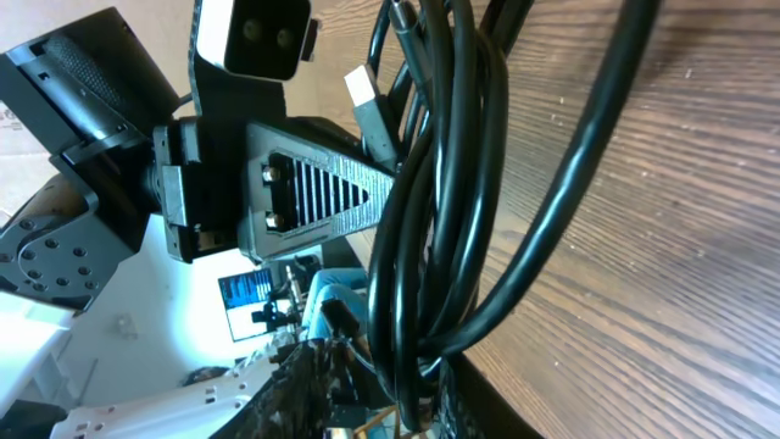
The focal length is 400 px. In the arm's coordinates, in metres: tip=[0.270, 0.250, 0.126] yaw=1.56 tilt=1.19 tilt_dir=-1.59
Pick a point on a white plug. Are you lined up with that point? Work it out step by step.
White plug: at (366, 99)
Going straight down, the gripper lands at: (747, 258)
Error right in the image ~ -0.085 m
Error up in the image ~ 0.049 m
Image right, in the arm's axes = (cos(yaw), sin(yaw)) = (cos(1.56), sin(1.56)) = (0.011, 1.000)
Image up, in the arm's axes = (-sin(yaw), cos(yaw)) = (-1.000, 0.011)
Move = error right * image right + error up * image up = -0.085 * (0.011, 1.000) + 0.049 * (-1.000, 0.011) = (-0.050, -0.084) m
Goal = tip + move = (0.270, 0.250) + (-0.050, -0.084) = (0.220, 0.166) m
Length of the move = sqrt((-0.050)**2 + (-0.084)**2) = 0.098 m
Lined up (within 0.02 m)? 0.098 >= 0.02, so no
